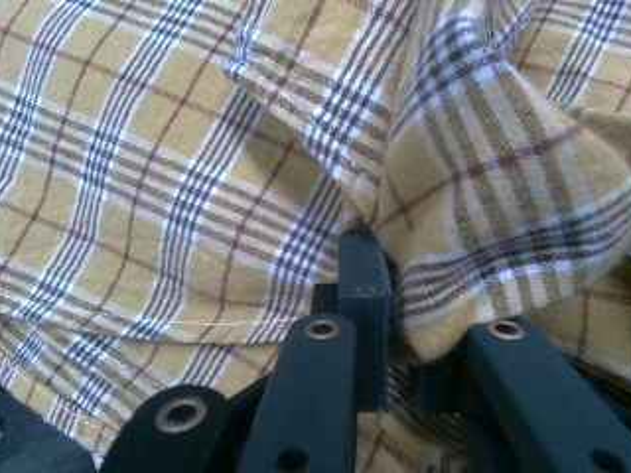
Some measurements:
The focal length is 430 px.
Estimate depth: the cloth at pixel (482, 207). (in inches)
Roughly 3.4 inches
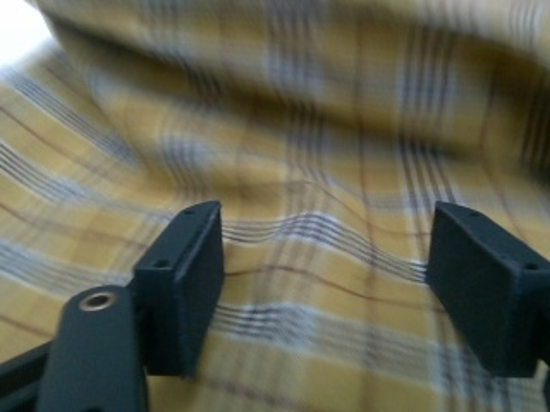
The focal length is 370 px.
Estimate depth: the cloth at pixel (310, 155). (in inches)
Roughly 6.9 inches
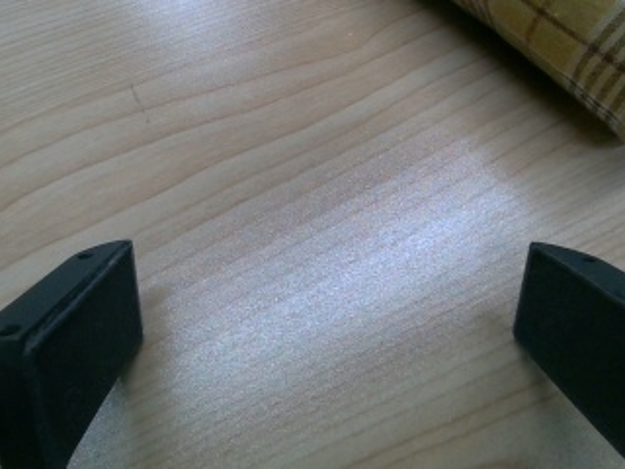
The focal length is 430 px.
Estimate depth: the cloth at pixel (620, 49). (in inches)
Roughly 4.4 inches
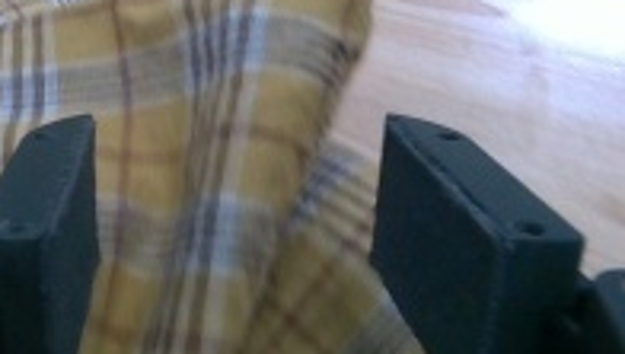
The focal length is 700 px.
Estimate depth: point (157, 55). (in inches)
Roughly 6.7 inches
